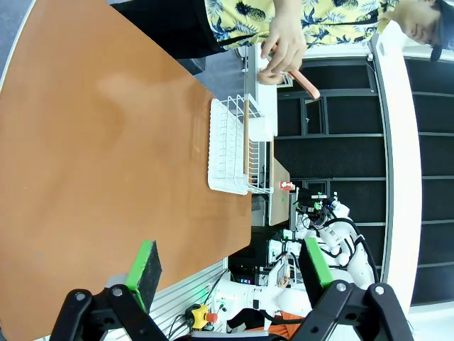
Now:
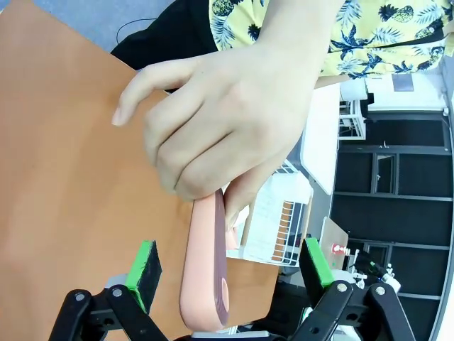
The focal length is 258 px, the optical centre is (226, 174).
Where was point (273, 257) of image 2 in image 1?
[248, 189]
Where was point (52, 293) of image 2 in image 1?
[123, 242]
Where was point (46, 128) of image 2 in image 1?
[103, 91]
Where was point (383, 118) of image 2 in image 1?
[309, 65]
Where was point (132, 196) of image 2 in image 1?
[163, 145]
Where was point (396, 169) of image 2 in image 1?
[324, 111]
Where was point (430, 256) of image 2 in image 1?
[368, 187]
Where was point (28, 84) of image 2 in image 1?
[83, 53]
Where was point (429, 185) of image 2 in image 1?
[358, 124]
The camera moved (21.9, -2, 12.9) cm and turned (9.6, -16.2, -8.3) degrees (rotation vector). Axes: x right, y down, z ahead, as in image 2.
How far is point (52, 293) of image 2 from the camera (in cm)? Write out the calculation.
Match in image 1: (123, 242)
Lens distortion: too large to triangulate
Depth by eye ≈ 34.6 cm
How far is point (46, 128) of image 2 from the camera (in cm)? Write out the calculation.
Match in image 1: (103, 91)
Lens distortion: too large to triangulate
Depth by eye ≈ 34.8 cm
